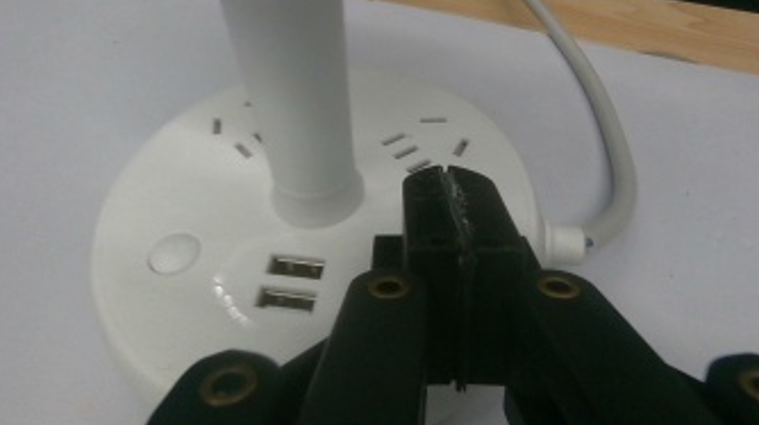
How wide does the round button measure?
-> 0.012 meters
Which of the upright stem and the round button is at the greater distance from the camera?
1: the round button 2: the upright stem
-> 1: the round button
